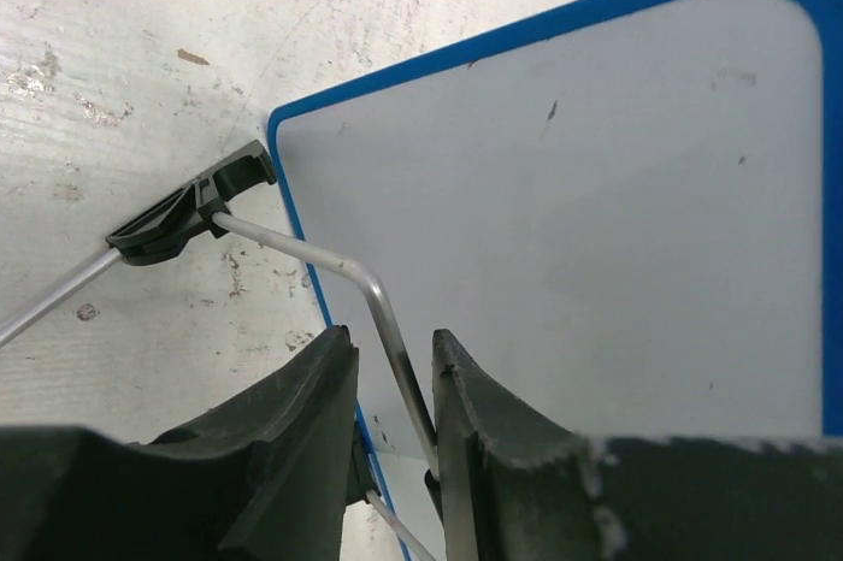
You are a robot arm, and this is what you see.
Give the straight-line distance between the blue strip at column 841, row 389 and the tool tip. 10.6 cm
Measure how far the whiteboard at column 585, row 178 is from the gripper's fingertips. 6.9 cm
